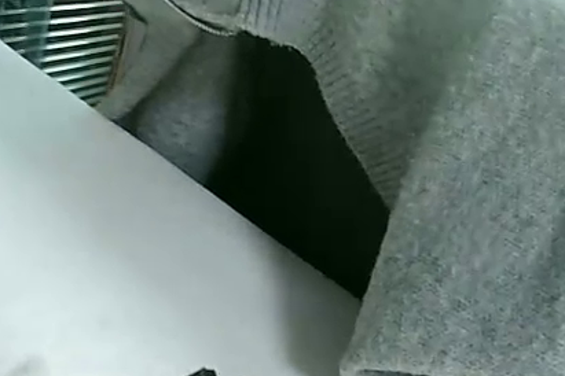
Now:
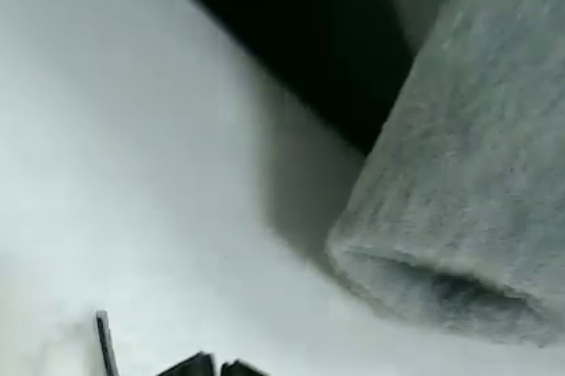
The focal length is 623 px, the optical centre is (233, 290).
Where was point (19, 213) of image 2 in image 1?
[96, 365]
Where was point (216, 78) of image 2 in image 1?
[238, 252]
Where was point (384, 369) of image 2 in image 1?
out of view
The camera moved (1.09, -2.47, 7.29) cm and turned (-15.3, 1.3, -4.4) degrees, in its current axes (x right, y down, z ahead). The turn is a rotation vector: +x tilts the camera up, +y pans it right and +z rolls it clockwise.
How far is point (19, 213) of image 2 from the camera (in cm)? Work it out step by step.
Match in image 1: (96, 365)
Lens distortion: small
With the camera's turn undone = (96, 365) rotated by (15.3, -1.3, 4.4) degrees = (81, 186)
Shift in x = 81 - 19 = 62 px
Pixels from centre = 81 - 233 = -152 px
Depth = (focal length · move right - pixels from centre · move ahead) / shift = (623 · 1.09 - (-152) · 7.29) / 62 = (679.07 - (-1108.08)) / 62 = 1787.15 / 62 = 28.8 cm
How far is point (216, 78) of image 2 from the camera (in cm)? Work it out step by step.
Match in image 1: (238, 252)
Lens distortion: small
With the camera's turn undone = (238, 252) rotated by (15.3, -1.3, 4.4) degrees = (233, 78)
Shift in x = 233 - 216 = 17 px
Pixels from centre = 233 - 233 = 0 px
Depth = (focal length · move right - pixels from centre · move ahead) / shift = (623 · 1.09 - 0 · 7.29) / 17 = (679.07 - 0) / 17 = 679.07 / 17 = 39.9 cm
